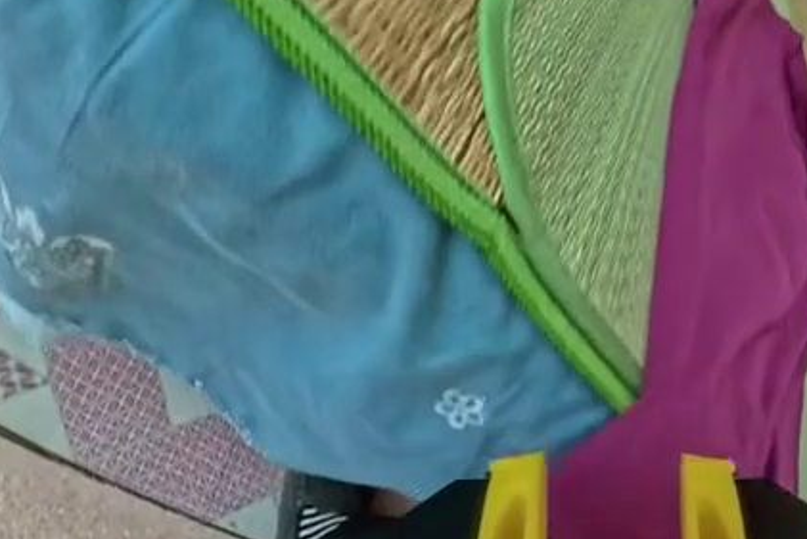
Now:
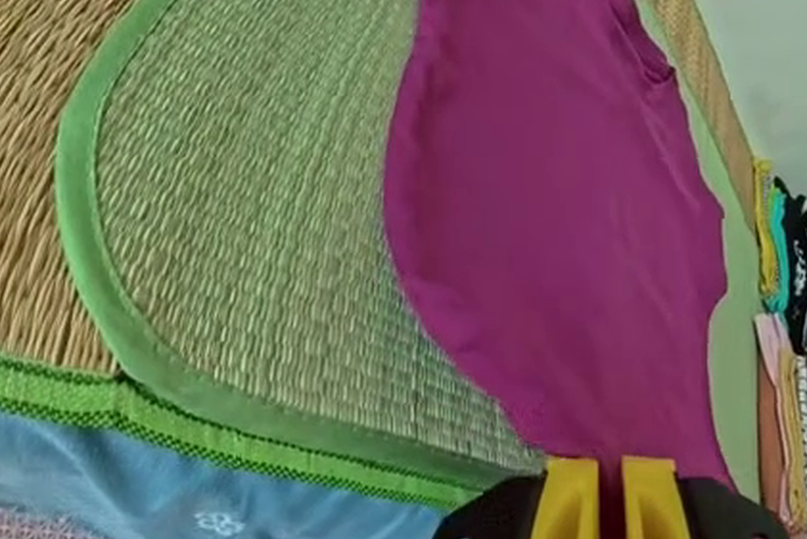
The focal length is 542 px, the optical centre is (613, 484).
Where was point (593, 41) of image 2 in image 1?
[778, 111]
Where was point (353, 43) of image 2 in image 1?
[656, 42]
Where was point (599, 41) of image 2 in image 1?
[781, 113]
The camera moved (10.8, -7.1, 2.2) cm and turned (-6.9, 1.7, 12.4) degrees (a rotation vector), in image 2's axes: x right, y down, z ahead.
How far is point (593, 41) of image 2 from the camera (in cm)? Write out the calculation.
Same point in image 1: (778, 111)
Lens distortion: too large to triangulate
Depth ~ 52.4 cm
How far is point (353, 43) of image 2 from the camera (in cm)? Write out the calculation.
Same point in image 1: (656, 42)
Lens distortion: too large to triangulate
Depth ~ 23.9 cm
